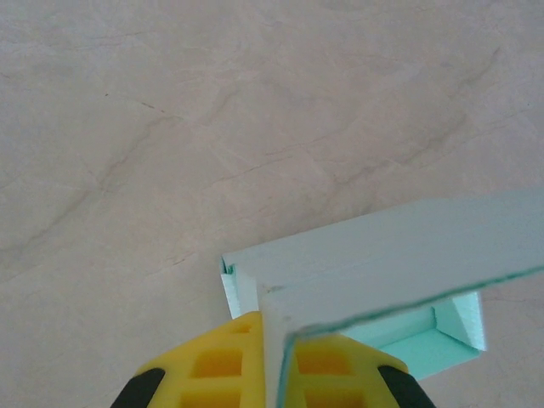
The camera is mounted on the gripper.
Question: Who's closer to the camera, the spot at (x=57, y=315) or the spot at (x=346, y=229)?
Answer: The spot at (x=57, y=315), by the look of it.

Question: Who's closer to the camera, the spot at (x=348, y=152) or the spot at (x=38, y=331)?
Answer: The spot at (x=38, y=331), by the look of it.

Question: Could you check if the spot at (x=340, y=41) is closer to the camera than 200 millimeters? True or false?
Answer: False.

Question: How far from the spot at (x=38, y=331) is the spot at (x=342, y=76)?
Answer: About 291 millimeters apart.

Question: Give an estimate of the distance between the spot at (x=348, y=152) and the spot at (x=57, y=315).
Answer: That's roughly 238 millimeters.

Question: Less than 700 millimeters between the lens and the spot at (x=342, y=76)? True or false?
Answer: True.

